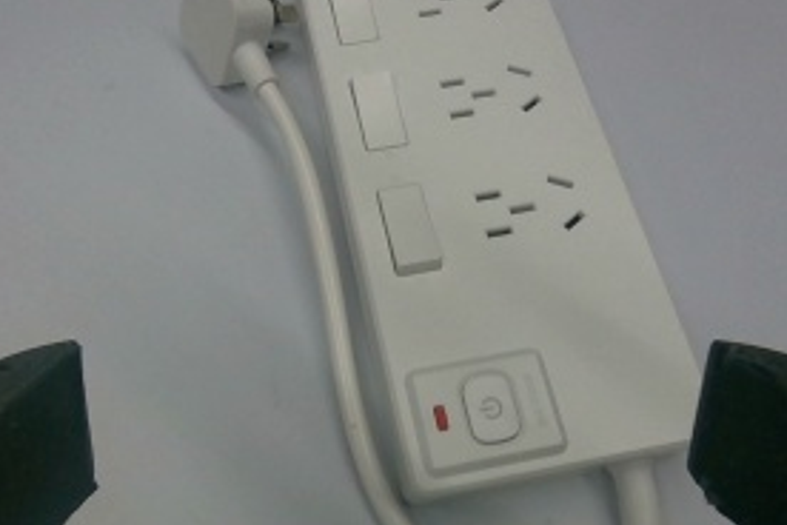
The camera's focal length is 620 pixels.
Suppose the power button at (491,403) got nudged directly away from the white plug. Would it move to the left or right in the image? right
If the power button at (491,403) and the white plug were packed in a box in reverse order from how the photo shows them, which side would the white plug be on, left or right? right
